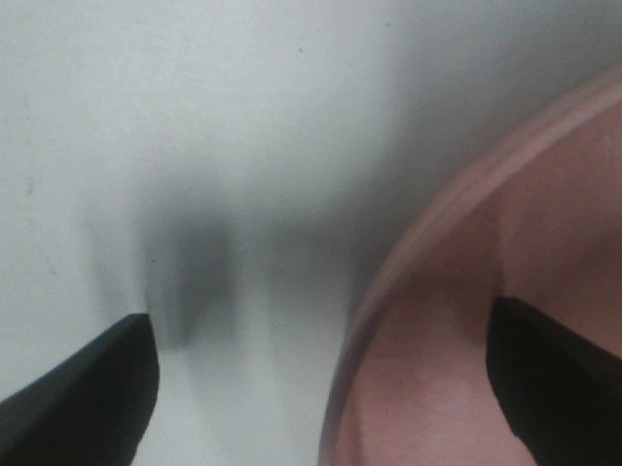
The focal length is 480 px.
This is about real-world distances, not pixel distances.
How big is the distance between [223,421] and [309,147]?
0.083 meters

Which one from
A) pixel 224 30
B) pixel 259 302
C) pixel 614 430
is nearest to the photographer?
pixel 614 430

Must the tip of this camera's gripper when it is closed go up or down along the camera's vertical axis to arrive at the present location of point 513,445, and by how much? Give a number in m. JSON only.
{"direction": "down", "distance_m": 0.025}

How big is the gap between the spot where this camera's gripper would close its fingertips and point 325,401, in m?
0.026

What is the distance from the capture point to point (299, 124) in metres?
0.115

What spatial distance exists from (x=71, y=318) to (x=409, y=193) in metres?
0.093

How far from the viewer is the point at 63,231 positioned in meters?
0.121

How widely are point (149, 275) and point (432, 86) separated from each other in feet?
0.276

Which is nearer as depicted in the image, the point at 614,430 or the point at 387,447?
the point at 614,430

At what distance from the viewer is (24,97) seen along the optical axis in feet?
0.364

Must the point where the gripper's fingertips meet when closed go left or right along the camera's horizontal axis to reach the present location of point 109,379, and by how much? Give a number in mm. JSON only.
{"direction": "left", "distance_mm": 44}

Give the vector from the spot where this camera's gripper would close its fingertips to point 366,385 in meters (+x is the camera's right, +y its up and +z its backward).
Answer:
(0.010, -0.006, -0.011)

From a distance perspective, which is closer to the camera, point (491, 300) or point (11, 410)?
point (11, 410)

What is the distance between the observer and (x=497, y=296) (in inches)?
4.76

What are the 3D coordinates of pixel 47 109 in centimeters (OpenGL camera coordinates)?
(-6.0, 2.4, -11.2)

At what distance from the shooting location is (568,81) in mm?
114

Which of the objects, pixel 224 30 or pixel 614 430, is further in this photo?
pixel 224 30

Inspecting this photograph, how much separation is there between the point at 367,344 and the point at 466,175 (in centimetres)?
4.9

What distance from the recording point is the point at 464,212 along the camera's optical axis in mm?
113

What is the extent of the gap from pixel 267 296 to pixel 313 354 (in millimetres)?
22

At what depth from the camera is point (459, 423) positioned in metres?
0.134

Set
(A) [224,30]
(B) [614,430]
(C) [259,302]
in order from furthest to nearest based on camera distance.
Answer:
(C) [259,302] > (A) [224,30] > (B) [614,430]

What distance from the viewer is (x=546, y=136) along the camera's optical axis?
11.0cm

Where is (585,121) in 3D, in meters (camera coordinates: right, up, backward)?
(0.060, 0.020, -0.107)

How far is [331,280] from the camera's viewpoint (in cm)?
12.7

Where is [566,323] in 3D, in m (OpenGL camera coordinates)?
(0.064, -0.028, -0.124)

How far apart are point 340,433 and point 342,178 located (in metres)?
0.069
